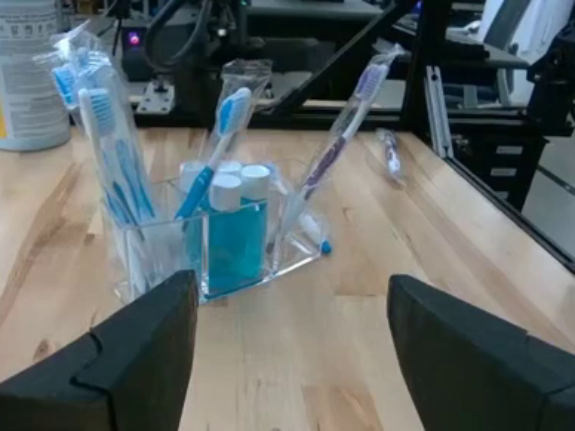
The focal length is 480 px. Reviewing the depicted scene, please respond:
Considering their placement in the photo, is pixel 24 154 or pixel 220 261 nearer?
pixel 220 261

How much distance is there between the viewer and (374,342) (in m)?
0.359

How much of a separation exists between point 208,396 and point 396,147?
511 millimetres

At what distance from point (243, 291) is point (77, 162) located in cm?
31.9

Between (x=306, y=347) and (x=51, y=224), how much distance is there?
0.285m

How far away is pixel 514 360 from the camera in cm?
7.0

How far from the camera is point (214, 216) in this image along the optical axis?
35.6 centimetres

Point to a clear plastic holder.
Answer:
(218, 236)

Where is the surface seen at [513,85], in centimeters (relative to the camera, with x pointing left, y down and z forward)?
(-49.5, -28.8, 108.9)

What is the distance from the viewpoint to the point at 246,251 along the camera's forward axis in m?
0.390

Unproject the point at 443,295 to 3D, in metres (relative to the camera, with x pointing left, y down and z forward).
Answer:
(-0.030, 0.015, 0.095)

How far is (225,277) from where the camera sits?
1.285ft

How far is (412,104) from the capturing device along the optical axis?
2.688 feet

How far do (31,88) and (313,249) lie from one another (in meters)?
0.421

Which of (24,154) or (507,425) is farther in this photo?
(24,154)

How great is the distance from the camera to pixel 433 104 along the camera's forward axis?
79.0cm

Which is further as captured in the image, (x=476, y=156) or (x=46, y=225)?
(x=476, y=156)

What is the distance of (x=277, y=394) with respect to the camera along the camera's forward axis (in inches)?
12.14
